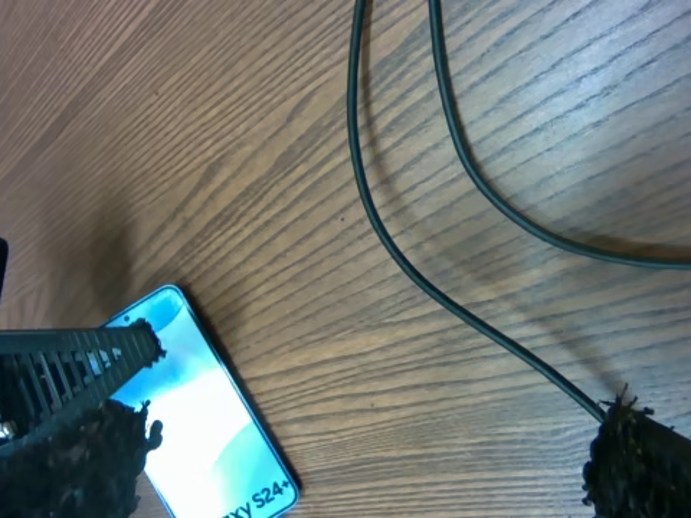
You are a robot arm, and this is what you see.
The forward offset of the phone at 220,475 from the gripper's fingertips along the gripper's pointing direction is 15 centimetres.
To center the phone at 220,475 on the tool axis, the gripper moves 10 centimetres to the left and 19 centimetres down.
